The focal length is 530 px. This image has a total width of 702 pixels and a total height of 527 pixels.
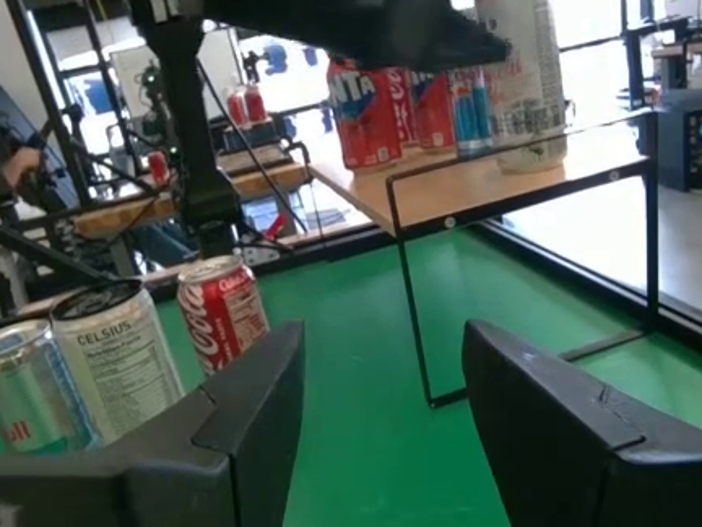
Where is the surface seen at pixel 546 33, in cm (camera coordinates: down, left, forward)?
(-17.3, -14.7, 39.5)

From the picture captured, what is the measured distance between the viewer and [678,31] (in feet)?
10.592

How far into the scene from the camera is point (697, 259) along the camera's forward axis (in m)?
2.385

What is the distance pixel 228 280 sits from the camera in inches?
17.12

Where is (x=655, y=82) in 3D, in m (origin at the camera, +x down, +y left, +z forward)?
(-1.257, -2.113, 3.634)

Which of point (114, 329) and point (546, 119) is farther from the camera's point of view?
point (546, 119)

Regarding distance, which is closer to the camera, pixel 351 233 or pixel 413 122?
pixel 413 122

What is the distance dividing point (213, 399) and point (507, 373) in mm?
45

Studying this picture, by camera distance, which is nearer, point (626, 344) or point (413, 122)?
point (626, 344)

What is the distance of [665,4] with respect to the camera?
10.662 feet

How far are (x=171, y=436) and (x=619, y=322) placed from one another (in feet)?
1.618

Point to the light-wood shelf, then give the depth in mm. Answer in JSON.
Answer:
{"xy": [480, 197], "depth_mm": 388}

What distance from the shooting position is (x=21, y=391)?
387 millimetres

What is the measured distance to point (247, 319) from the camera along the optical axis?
0.448m

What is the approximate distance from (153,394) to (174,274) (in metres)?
0.535

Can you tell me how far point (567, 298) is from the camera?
1.780 ft

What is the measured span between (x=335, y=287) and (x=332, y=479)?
1.214 ft

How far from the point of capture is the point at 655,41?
3414 millimetres
